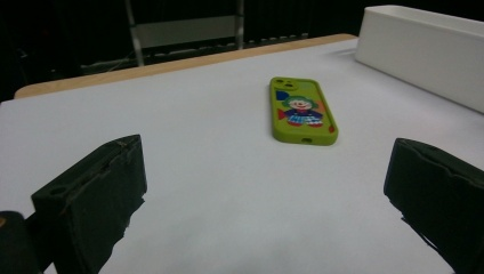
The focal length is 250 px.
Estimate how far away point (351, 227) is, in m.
0.199
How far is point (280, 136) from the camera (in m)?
0.282
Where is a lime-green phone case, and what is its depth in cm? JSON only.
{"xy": [305, 126], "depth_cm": 29.3}
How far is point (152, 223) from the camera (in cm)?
19.5
